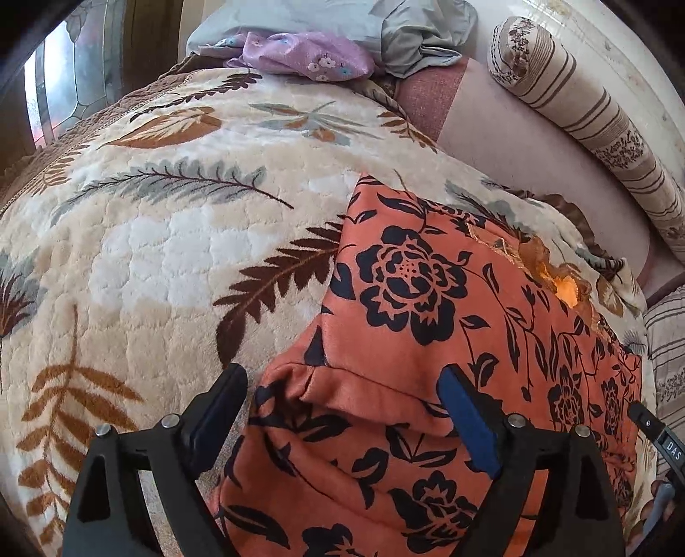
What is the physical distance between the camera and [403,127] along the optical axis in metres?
0.343

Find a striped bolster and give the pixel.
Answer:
(590, 120)

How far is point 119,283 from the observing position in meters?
0.118

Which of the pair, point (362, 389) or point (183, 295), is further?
point (183, 295)

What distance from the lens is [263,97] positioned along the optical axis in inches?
11.59

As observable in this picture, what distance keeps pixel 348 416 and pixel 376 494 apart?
0.041 meters

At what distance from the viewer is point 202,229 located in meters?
0.157

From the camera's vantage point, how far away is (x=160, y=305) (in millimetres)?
122

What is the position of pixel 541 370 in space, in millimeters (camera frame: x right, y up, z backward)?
(143, -55, -142)

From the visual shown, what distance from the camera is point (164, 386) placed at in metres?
0.101

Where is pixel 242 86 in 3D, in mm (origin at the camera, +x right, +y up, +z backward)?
(-160, 338, -306)

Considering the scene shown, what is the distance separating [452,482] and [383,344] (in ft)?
0.295

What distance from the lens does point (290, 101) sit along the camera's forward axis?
0.985ft

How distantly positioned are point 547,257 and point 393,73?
40.2 centimetres

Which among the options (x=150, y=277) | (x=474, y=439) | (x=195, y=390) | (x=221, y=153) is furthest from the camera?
(x=221, y=153)

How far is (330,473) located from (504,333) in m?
0.130

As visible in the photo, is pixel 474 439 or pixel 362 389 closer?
pixel 474 439

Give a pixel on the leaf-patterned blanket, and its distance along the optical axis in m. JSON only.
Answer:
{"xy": [171, 223], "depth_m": 0.152}

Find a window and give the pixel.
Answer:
[64,89]

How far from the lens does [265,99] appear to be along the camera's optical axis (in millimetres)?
292
